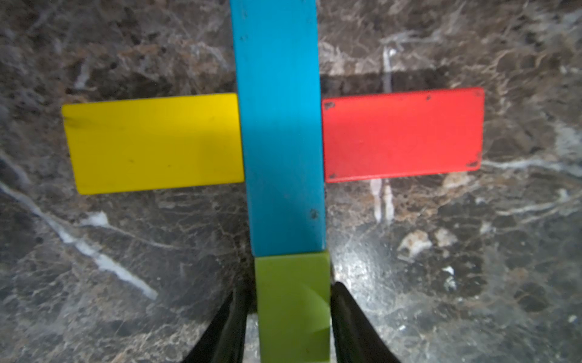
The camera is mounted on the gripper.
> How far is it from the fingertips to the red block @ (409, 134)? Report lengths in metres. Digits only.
0.082
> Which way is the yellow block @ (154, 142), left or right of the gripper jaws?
left
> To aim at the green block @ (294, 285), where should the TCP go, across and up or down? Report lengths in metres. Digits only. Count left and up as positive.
[-0.003, +0.015]
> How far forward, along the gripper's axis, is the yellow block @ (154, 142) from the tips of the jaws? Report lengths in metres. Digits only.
0.007
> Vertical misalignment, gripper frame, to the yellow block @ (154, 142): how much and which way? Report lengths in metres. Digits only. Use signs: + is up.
+0.065
